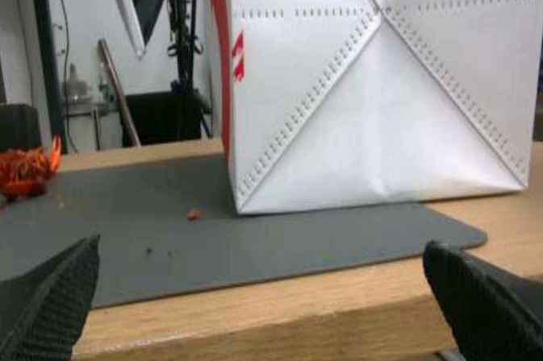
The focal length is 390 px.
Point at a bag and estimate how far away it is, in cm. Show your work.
Location: (387, 85)
Opposite edges: (228, 77), (537, 77)
Span in pixels = 537 - 228 = 309 px
Actual span ≈ 19.8 cm
Distance = focal length · actual span / span in pixels = 390 · 19.8 / 309 = 25.0 cm
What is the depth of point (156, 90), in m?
2.842
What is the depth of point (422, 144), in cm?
26.0
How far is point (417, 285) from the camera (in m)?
0.165
